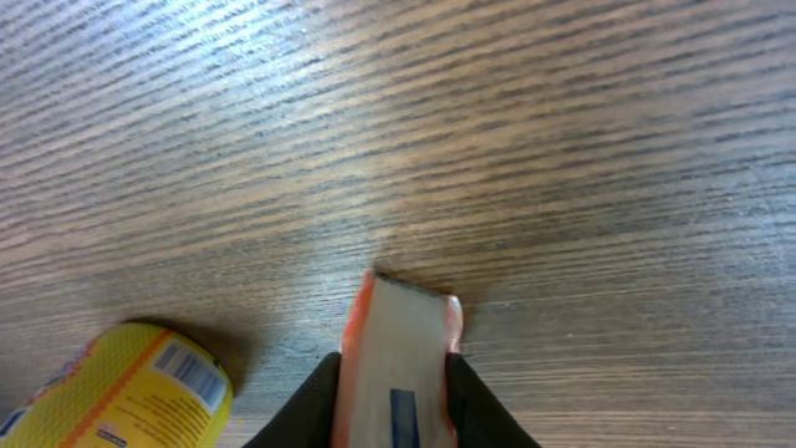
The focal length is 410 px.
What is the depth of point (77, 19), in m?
0.09
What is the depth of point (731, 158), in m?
0.08
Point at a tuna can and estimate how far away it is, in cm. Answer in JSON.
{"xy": [139, 393], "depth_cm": 11.9}
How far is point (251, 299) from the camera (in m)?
0.12
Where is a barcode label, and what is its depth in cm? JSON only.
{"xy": [180, 362], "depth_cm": 13.2}
